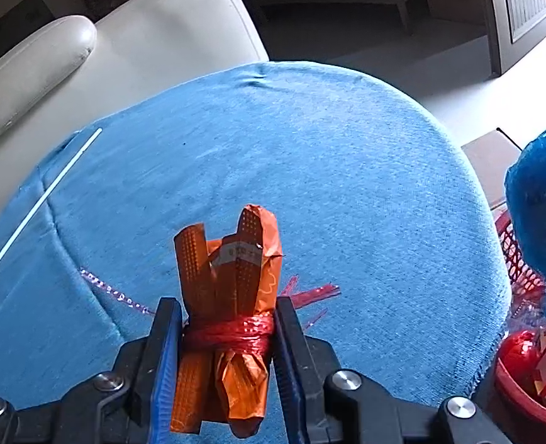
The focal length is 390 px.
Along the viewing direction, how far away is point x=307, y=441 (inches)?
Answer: 2.7 inches
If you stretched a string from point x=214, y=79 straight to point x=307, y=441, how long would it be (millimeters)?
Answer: 663 millimeters
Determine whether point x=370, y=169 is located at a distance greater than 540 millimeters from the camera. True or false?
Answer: False
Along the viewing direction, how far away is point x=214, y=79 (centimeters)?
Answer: 65.1 centimeters
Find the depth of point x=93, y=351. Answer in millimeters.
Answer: 335 millimeters
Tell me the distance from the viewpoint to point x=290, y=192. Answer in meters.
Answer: 0.381 meters
